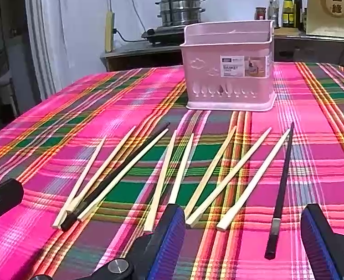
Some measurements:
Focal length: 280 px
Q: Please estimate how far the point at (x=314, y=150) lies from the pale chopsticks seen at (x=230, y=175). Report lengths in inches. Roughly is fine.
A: About 4 in apart.
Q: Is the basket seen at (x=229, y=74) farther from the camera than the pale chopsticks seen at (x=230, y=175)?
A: Yes.
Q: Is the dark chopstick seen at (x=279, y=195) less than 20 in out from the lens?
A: Yes.
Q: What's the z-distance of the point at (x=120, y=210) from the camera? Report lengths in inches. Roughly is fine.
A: Its depth is about 10 in.
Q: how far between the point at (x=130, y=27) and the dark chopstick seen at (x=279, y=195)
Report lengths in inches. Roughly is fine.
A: 69 in or so.
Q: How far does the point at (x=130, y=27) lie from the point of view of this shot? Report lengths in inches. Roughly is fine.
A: It's about 69 in away.
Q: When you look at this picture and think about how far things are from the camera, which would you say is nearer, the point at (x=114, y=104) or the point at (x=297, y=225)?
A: The point at (x=297, y=225) is the nearer one.
